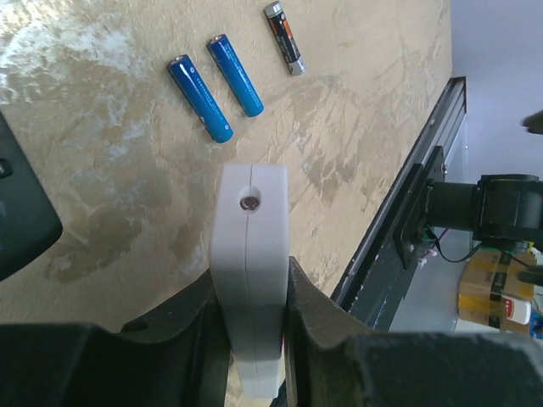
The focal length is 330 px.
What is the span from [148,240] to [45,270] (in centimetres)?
4.1

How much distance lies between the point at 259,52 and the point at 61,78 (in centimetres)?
10.8

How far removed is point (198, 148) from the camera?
0.533 ft

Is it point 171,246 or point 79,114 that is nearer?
point 79,114

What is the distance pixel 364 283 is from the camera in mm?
343

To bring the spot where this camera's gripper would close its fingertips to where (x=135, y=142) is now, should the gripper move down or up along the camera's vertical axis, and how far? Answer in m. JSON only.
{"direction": "up", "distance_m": 0.051}

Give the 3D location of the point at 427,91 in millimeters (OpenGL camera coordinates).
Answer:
(208, 158, -453)

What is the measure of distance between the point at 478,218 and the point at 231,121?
350mm

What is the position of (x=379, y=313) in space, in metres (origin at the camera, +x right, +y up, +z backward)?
(0.120, -0.125, -0.384)

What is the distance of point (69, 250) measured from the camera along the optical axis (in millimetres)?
122

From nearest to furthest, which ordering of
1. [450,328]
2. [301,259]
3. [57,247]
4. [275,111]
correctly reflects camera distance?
[57,247] < [275,111] < [301,259] < [450,328]

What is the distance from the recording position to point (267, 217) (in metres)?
0.083

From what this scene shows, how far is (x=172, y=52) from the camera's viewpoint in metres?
0.145

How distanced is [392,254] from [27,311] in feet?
1.185

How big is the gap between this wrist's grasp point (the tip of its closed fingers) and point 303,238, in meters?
0.103

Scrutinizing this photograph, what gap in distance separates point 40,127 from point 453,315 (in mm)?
893

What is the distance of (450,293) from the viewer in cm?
71.5

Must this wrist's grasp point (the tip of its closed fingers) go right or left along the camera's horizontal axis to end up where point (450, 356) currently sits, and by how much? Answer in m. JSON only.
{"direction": "right", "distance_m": 0.025}

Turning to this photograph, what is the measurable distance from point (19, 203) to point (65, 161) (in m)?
0.034

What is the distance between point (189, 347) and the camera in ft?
0.211

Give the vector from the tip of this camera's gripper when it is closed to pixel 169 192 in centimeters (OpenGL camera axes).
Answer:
(-4.2, 3.1, -0.4)

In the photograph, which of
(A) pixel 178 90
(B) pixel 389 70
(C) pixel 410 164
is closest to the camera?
(A) pixel 178 90

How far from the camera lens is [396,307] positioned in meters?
0.430

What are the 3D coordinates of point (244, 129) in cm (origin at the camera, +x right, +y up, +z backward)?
(-1.8, 4.3, -18.6)

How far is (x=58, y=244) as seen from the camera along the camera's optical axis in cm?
11.9

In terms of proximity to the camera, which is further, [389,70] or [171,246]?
[389,70]

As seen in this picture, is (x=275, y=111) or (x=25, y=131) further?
(x=275, y=111)
